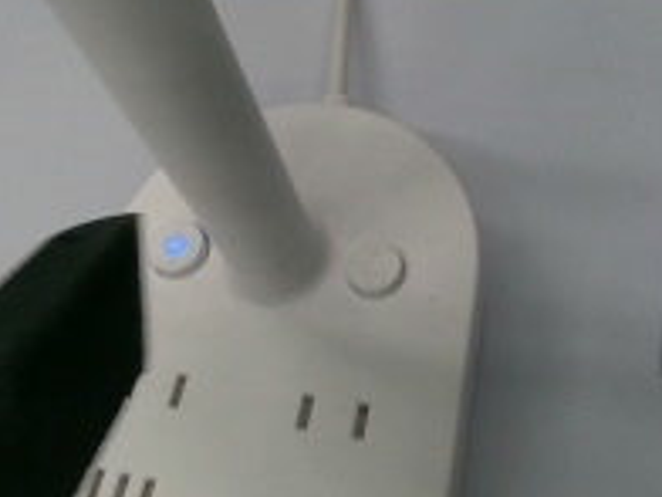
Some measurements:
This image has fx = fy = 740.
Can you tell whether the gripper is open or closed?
No, it isn't clear
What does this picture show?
It shows a white device base with a thick post, two buttons and several slots, resting on a pale surface with a dark object at the left edge.
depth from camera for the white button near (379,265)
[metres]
0.177 m.
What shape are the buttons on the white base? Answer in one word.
Round
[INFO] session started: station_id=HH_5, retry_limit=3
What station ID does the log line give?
The station ID is HH_5.
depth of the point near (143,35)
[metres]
0.107 m.
